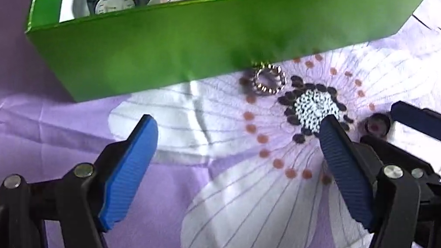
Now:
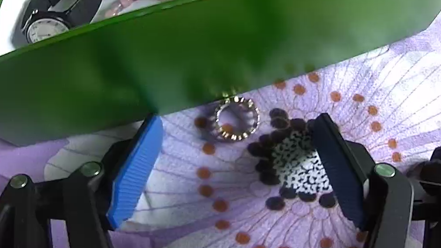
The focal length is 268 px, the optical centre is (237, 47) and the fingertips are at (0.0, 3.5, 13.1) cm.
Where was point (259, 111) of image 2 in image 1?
[284, 76]
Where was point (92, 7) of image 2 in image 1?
out of view
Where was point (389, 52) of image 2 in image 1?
[368, 46]
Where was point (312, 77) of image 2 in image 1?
[318, 57]
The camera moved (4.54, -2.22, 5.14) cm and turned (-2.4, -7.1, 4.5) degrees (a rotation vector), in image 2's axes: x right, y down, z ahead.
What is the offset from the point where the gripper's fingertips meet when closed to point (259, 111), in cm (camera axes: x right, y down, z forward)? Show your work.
In image 1: (284, 76)
Lens distortion: small
Without the rotation = (284, 76) rotated by (2.4, 7.1, -4.5) degrees = (321, 60)
Disparity in x = 321 - 259 = 62 px
Pixels from centre = 321 - 237 = 84 px
Depth = (focal length · move right - pixels from centre · move ahead) / disparity = (268 · 4.54 - 84 · 5.14) / 62 = (1216.72 - 431.76) / 62 = 784.96 / 62 = 12.7 cm
Right of the camera = (x - centre x) · depth / focal length = (259 - 237) · 12.7 / 268 = 1.0 cm
Down from the camera = (y - centre y) · depth / focal length = (111 - 47) · 12.7 / 268 = 3.0 cm
Offset = (right, down, depth) - fingertips = (1.0, 3.0, 12.7) - (0.0, 3.5, 13.1) = (1.0, -0.5, -0.4) cm
Would closing now pinch that exact spot? yes
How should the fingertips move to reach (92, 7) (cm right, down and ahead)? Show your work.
In image 1: out of view, so can't triangulate
Depth by eye ≈ 14.9 cm
Right of the camera ≈ -9.1 cm
Down from the camera ≈ -2.5 cm
Offset = (right, down, depth) - fingertips = (-9.1, -2.5, 14.9) - (0.0, 3.5, 13.1) = (-9.1, -6.0, 1.8) cm
Would closing now pinch that exact spot? no
